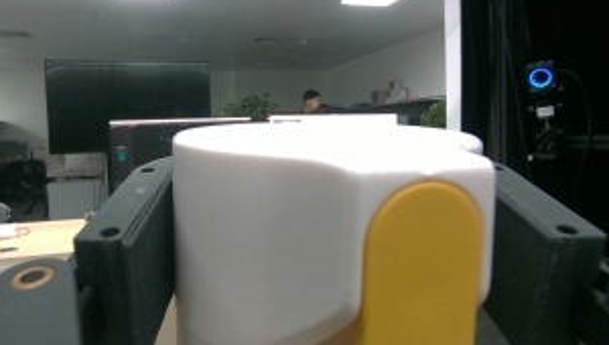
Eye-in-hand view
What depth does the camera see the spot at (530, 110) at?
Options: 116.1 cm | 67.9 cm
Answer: 116.1 cm
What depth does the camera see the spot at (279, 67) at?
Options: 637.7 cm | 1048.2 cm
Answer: 637.7 cm
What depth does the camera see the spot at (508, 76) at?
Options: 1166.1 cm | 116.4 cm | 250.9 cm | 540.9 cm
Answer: 116.4 cm
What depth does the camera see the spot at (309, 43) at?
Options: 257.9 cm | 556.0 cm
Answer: 556.0 cm
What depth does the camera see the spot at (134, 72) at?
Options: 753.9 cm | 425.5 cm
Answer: 425.5 cm
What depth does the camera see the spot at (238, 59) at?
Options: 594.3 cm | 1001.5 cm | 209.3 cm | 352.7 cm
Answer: 594.3 cm
